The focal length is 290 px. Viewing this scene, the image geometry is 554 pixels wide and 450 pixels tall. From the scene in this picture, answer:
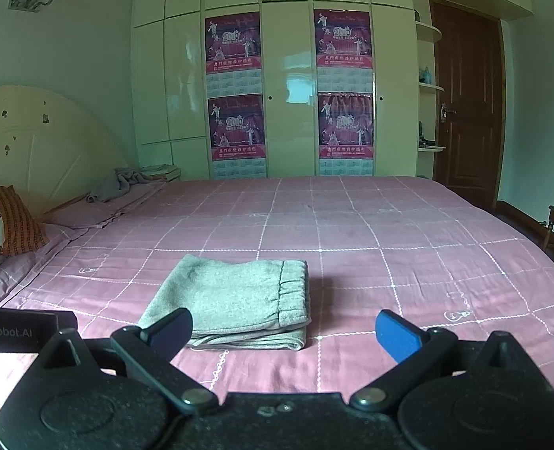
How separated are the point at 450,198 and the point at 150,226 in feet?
4.089

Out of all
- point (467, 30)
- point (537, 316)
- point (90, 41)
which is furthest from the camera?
point (467, 30)

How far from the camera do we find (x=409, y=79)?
6.222ft

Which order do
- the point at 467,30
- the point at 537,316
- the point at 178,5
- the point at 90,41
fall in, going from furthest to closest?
the point at 467,30 > the point at 178,5 > the point at 90,41 > the point at 537,316

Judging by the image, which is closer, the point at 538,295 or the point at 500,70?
the point at 538,295

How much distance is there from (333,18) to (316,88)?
0.579m

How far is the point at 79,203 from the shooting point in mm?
1246

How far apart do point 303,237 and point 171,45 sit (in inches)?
76.70

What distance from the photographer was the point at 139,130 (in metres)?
2.102

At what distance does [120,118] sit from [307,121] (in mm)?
1370

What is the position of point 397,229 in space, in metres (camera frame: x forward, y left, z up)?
(0.860, -0.369, -0.010)

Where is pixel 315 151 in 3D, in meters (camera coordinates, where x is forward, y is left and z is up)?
(2.125, -0.279, 0.542)

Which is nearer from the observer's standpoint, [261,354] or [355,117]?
[261,354]

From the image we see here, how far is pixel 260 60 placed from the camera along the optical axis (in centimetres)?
190.5

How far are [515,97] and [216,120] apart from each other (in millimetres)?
2998

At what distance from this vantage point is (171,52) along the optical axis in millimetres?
1877

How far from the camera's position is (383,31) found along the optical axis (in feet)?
5.811

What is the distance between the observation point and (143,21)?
175.6cm

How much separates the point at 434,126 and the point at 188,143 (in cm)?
220.7

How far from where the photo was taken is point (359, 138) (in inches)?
81.72

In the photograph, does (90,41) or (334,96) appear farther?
(334,96)

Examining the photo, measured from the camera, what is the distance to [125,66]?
5.987 feet

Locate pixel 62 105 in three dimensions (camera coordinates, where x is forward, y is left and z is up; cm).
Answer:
(122.6, 117.7, 68.3)
